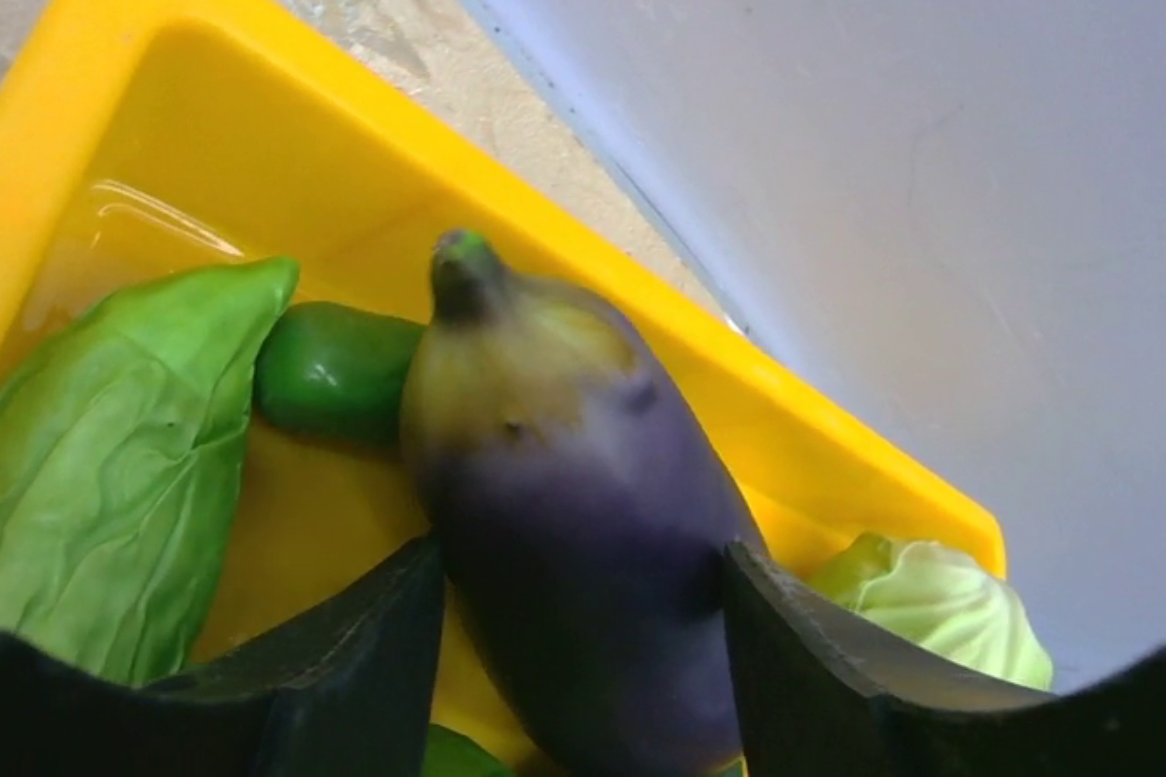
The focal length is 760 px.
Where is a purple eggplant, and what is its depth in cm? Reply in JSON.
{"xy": [580, 497], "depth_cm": 11.6}
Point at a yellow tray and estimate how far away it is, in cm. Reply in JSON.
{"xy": [188, 139], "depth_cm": 13.5}
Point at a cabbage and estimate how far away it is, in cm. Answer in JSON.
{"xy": [914, 585], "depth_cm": 26.5}
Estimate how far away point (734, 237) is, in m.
0.31
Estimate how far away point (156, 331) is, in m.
0.12
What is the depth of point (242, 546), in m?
0.16
